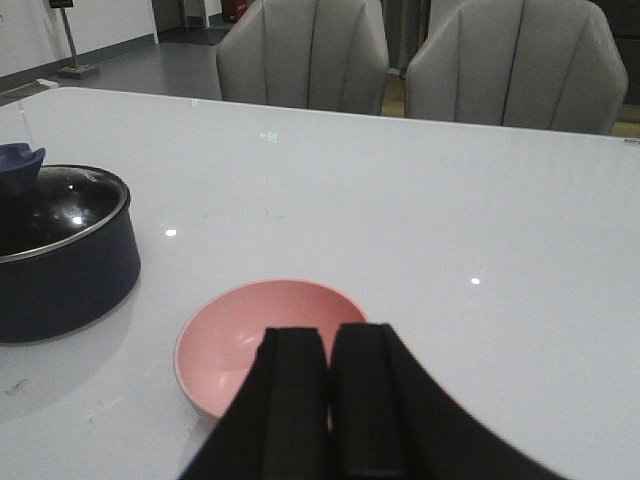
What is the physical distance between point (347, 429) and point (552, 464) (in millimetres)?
303

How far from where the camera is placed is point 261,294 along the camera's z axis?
1.265 feet

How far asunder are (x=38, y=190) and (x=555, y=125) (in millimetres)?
1076

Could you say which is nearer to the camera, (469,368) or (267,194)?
(469,368)

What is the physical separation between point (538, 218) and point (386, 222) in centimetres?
17.7

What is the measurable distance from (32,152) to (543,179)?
0.596 m

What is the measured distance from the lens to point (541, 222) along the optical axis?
57.1 centimetres

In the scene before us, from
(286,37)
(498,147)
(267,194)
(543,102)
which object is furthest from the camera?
(286,37)

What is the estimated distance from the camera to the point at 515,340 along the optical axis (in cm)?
41.3

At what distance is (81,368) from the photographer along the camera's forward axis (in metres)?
0.393

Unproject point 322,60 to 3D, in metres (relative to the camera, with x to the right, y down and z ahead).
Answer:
(0.014, -0.455, 1.338)

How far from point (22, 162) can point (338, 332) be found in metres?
0.399

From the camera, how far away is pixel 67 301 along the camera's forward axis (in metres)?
0.405

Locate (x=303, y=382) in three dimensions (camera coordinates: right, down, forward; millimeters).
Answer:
(-3, 29, 92)

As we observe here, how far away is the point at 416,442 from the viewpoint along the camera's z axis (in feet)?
0.245

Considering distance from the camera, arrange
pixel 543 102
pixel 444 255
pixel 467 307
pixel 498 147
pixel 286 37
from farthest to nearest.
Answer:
pixel 286 37
pixel 543 102
pixel 498 147
pixel 444 255
pixel 467 307

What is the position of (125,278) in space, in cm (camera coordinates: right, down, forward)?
(-17.6, 4.6, 45.3)

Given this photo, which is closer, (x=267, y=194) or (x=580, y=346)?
(x=580, y=346)

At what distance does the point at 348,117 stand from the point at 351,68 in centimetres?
44.4

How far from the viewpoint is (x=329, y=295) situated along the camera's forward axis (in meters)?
0.384

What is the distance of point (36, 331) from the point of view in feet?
1.337

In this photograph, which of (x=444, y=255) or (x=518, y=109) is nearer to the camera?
(x=444, y=255)

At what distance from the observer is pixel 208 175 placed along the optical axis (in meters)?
0.691
